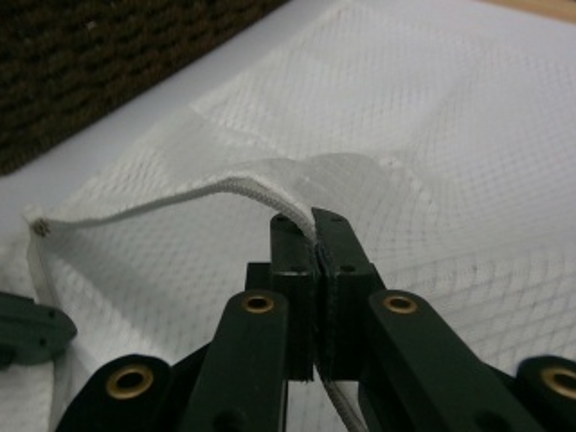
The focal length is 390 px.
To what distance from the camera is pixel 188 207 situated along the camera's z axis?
20.5 centimetres

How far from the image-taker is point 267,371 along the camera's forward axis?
5.4cm

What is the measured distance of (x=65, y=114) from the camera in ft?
0.75

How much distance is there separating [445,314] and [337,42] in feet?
0.74

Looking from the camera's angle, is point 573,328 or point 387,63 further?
point 387,63

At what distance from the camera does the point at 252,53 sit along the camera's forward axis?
29.8 centimetres

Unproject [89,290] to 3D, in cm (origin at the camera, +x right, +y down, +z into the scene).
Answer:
(-9.1, 3.4, 17.6)

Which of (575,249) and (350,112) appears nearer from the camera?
(575,249)

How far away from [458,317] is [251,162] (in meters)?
0.13

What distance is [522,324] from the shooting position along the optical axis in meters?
0.17

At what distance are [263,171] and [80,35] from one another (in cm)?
13.0

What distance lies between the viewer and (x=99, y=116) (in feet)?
0.81

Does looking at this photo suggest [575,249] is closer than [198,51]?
Yes

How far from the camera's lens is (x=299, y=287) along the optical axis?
3.11 inches

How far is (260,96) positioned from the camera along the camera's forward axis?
0.26m

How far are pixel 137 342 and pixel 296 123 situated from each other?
0.16 m

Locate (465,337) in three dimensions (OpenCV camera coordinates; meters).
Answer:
(0.073, 0.050, 0.163)
